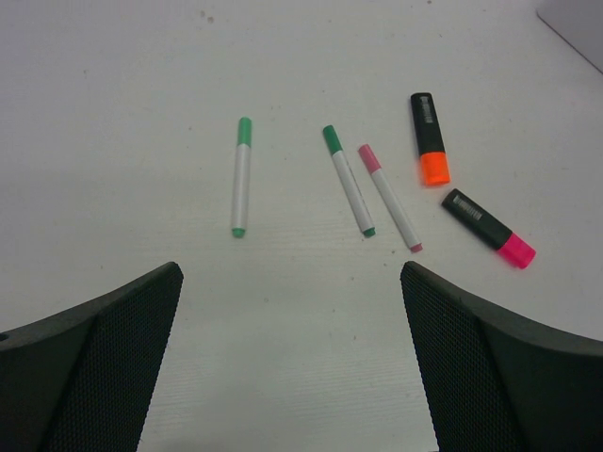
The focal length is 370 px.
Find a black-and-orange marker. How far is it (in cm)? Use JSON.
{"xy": [431, 154], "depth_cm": 38.1}
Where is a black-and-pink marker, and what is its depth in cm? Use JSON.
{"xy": [495, 234], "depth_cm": 37.0}
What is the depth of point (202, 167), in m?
0.367
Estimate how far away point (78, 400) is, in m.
0.083
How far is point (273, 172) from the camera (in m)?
0.374
